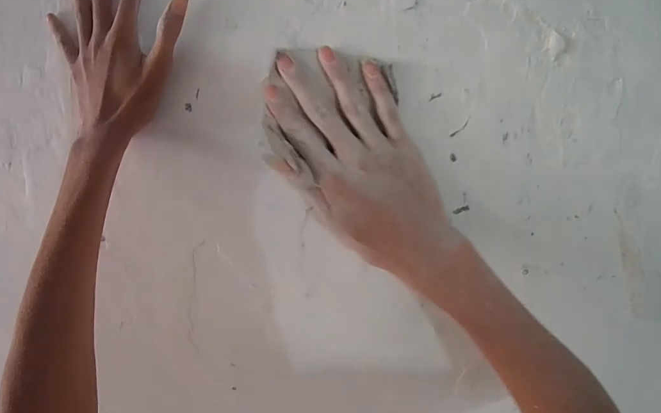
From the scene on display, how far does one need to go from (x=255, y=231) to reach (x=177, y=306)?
0.129m

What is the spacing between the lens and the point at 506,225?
0.321 meters

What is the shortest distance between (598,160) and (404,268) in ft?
0.657

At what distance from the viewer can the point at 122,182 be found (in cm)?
33.4

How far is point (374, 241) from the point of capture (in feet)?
0.924

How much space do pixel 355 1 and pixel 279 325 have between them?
0.982 ft

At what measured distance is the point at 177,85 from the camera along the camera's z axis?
0.985ft

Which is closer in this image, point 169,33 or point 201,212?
point 169,33

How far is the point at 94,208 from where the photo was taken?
9.80 inches

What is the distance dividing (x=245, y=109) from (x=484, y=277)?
22.1cm

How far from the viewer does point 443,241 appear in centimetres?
26.8

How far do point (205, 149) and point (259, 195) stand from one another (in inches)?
2.37

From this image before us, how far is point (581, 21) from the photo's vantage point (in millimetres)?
243

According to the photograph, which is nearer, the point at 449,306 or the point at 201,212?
the point at 449,306

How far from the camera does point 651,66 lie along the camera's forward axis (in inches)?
9.55

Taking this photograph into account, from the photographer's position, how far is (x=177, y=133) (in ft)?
1.034

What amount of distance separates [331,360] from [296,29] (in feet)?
1.025

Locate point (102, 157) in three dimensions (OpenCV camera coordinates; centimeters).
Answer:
(-17.0, -4.0, 26.0)

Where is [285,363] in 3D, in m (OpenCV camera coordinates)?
(-0.047, 0.166, 0.393)

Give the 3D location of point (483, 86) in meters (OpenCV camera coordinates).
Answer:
(0.117, -0.094, 0.280)
